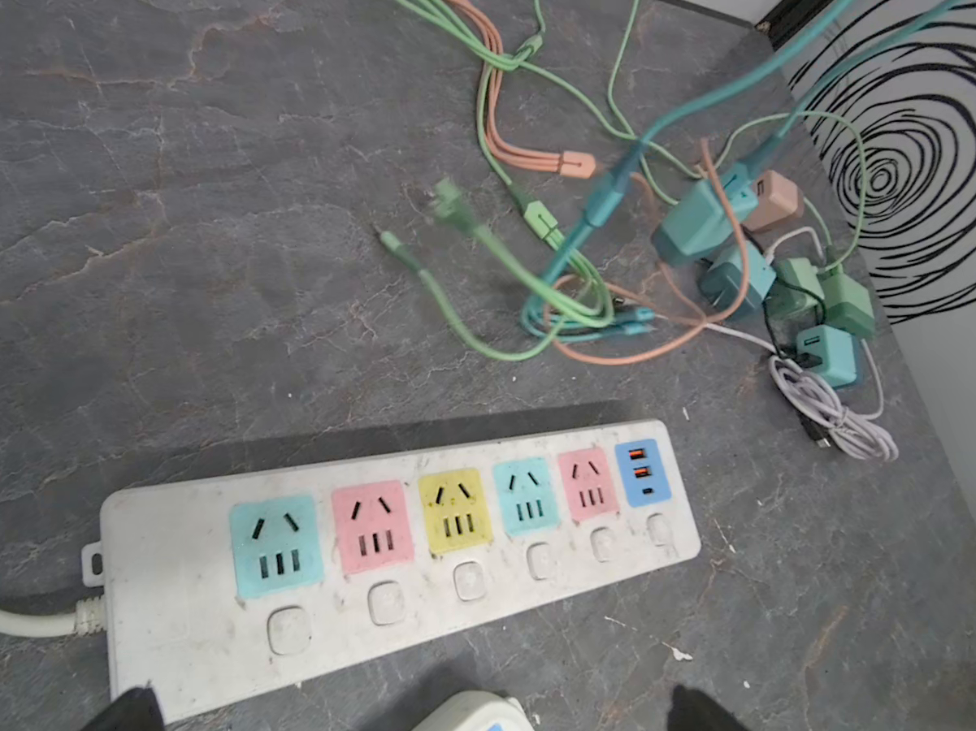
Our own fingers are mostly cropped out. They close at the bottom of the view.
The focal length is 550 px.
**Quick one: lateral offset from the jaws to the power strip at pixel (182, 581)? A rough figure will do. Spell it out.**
Eighty-five millimetres to the left

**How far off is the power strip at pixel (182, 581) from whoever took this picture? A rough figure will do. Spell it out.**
Two hundred two millimetres

